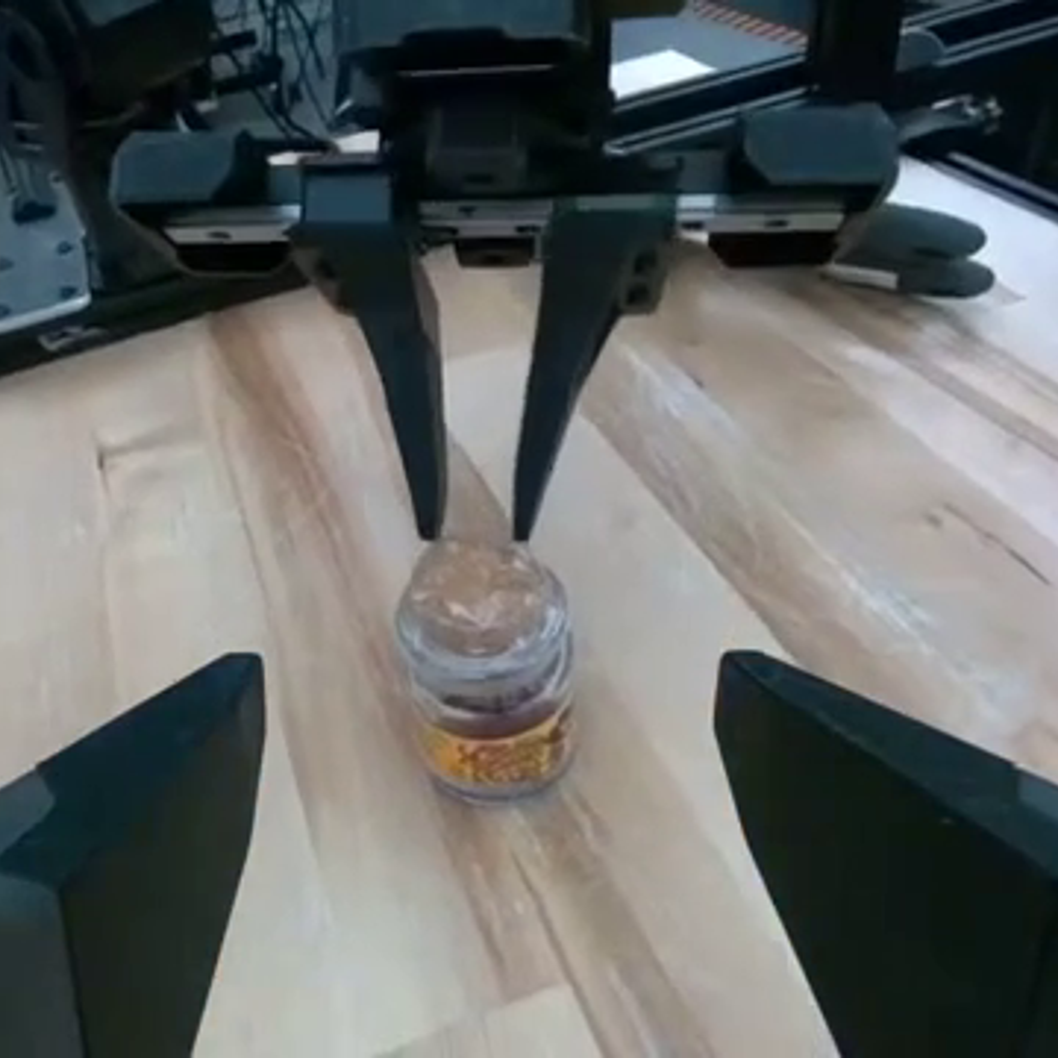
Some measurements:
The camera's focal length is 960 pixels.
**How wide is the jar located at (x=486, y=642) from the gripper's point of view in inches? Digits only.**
1.4

